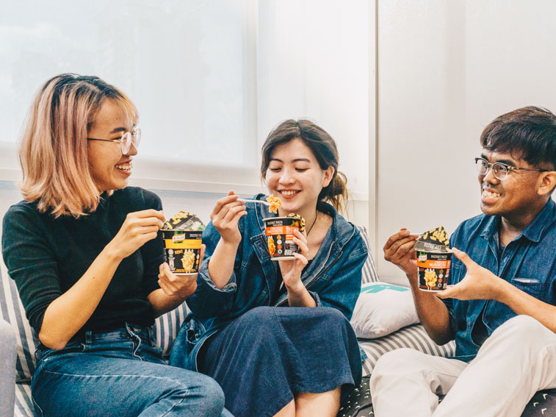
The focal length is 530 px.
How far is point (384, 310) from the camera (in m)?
2.041
